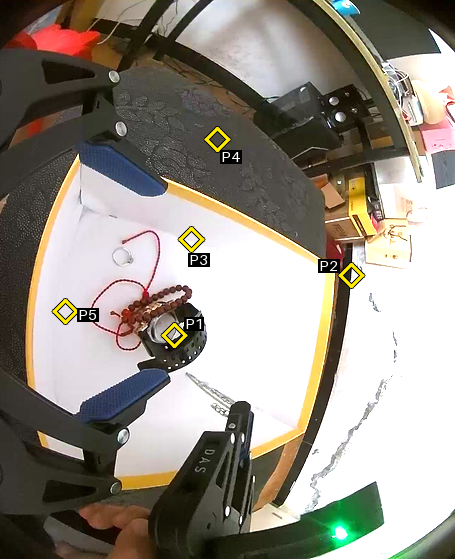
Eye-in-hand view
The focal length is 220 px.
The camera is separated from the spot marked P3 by 0.24m.
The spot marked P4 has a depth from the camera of 0.28m.
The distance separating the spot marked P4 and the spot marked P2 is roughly 1.50m.
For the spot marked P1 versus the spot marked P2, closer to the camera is the spot marked P1.
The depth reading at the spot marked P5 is 0.16m.
